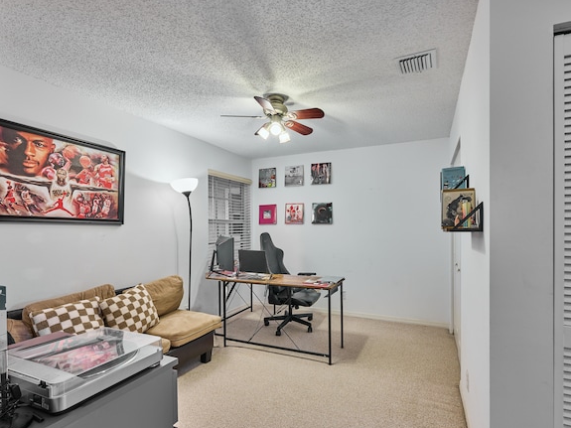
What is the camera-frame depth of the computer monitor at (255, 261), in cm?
328.7
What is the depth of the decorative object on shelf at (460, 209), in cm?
151.9
